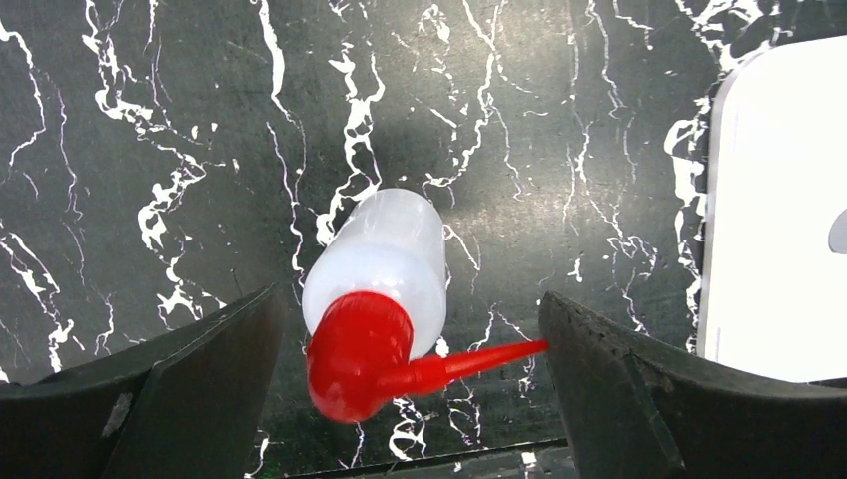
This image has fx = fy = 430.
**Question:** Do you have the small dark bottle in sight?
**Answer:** no

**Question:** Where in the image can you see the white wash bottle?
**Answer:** (x=385, y=261)

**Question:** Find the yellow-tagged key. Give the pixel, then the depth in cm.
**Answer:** I don't see a yellow-tagged key.

